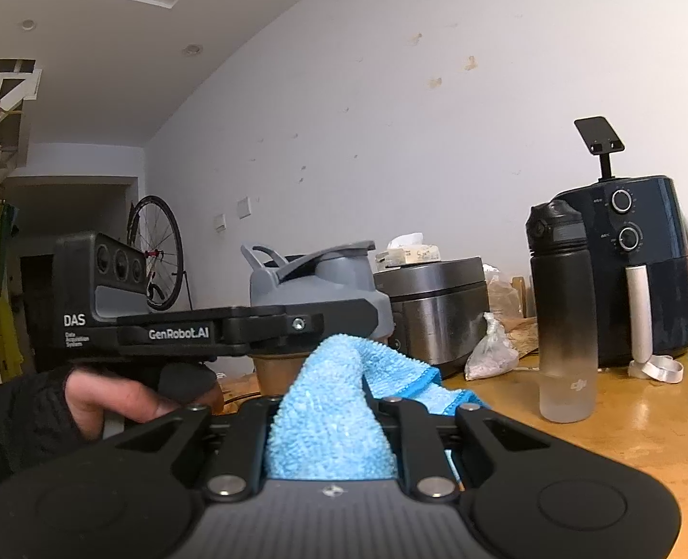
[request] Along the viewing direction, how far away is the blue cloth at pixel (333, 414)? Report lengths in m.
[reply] 0.082m
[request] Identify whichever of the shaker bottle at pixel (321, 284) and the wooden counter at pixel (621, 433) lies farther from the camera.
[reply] the wooden counter
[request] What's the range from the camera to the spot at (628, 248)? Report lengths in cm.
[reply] 40.4cm
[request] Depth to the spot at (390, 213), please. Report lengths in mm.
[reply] 1199mm
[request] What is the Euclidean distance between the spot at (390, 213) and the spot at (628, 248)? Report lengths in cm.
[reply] 85.5cm
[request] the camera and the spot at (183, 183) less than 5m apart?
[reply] yes
